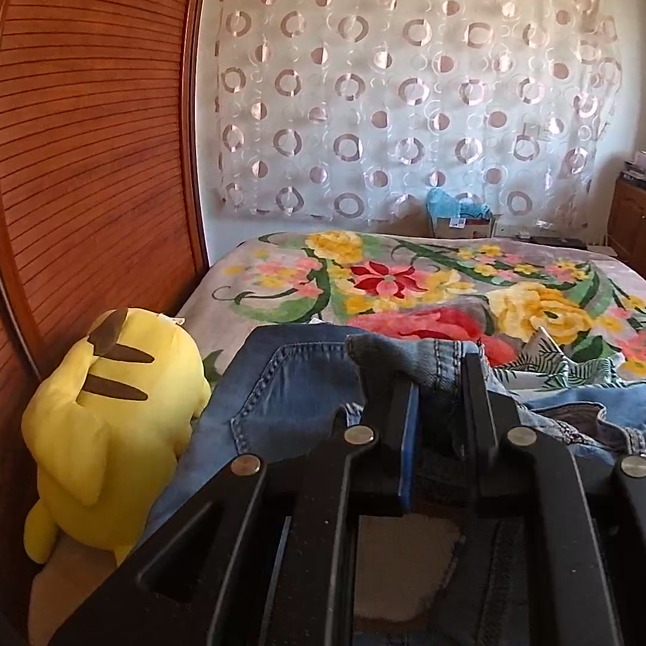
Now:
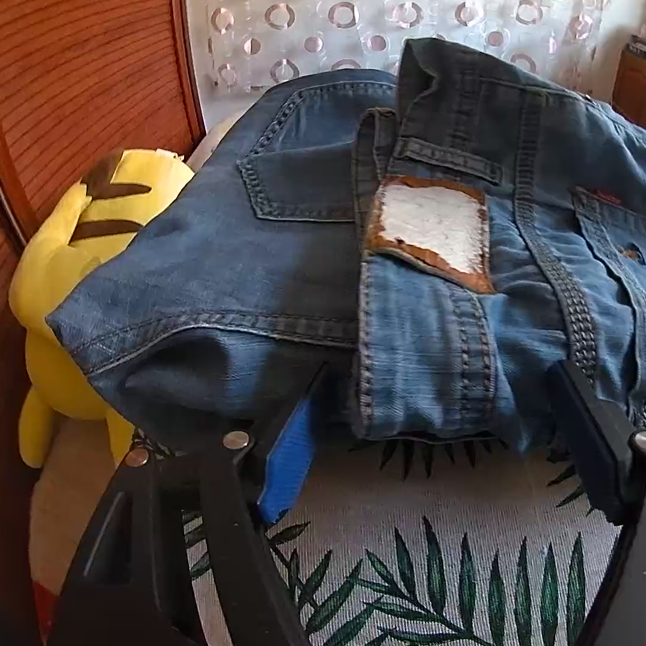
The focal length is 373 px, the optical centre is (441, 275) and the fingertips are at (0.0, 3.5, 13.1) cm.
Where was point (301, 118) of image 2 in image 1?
[285, 378]
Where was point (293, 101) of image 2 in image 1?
[277, 358]
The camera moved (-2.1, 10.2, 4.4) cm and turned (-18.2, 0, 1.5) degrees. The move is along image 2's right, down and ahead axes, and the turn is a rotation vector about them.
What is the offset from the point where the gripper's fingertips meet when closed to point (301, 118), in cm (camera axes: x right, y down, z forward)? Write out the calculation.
Match in image 1: (285, 378)
Lens distortion: too large to triangulate
Estimated depth ≈ 21.1 cm
Right of the camera ≈ -8.9 cm
Down from the camera ≈ -10.0 cm
From the fingertips = (right, down, depth) − fingertips = (-8.9, -10.0, 21.1) − (0.0, 3.5, 13.1) = (-8.9, -13.5, 8.0) cm
Would the fingertips close on that exact spot? no
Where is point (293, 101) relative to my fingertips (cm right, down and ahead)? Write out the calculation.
Match in image 1: (277, 358)
Lens distortion: too large to triangulate
Estimated depth ≈ 21.9 cm
Right of the camera ≈ -10.1 cm
Down from the camera ≈ -11.9 cm
From the fingertips = (right, down, depth) − fingertips = (-10.1, -11.9, 21.9) − (0.0, 3.5, 13.1) = (-10.1, -15.4, 8.8) cm
Would the fingertips close on that exact spot? no
